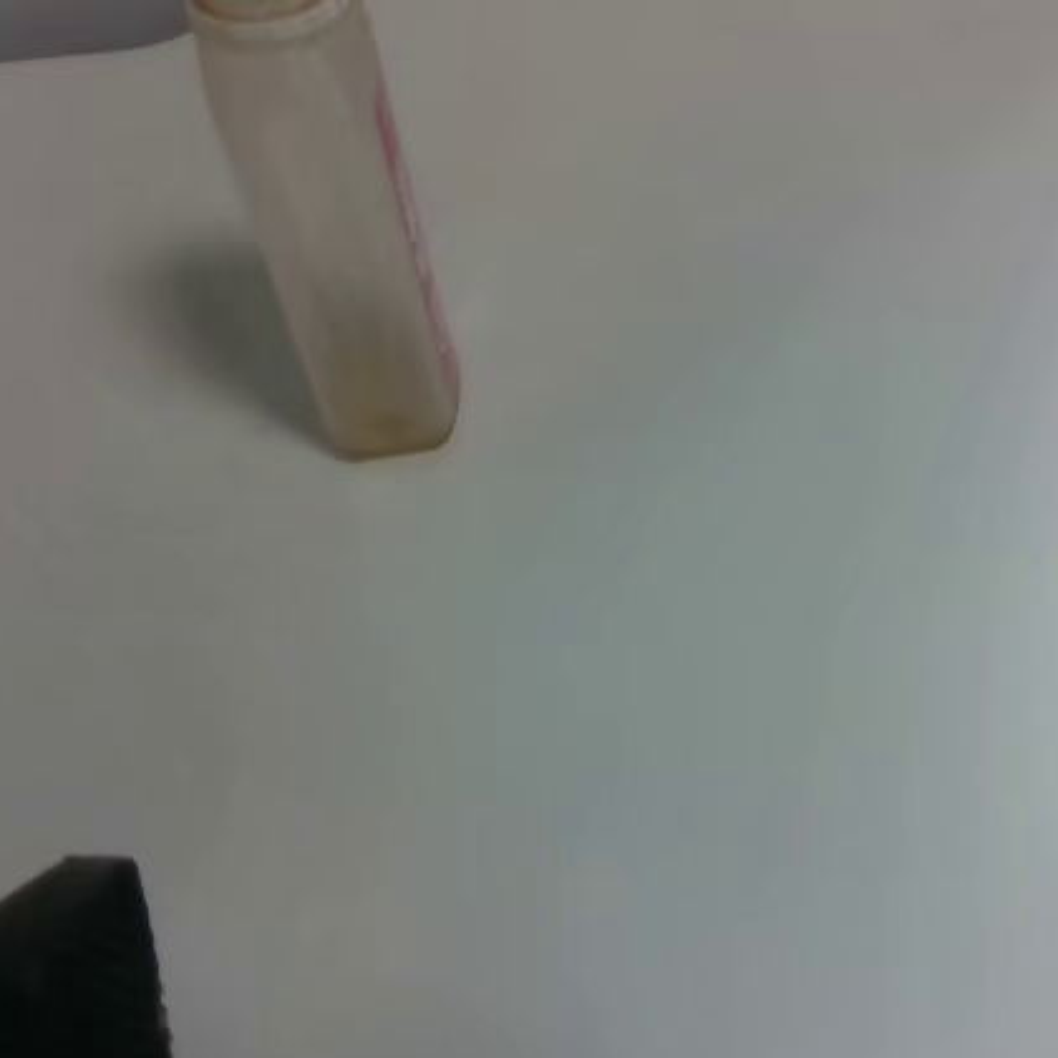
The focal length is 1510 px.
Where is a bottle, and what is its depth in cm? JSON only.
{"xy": [293, 76], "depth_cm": 35.9}
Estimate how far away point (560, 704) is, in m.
0.407
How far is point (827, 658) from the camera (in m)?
0.414
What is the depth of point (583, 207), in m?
0.541
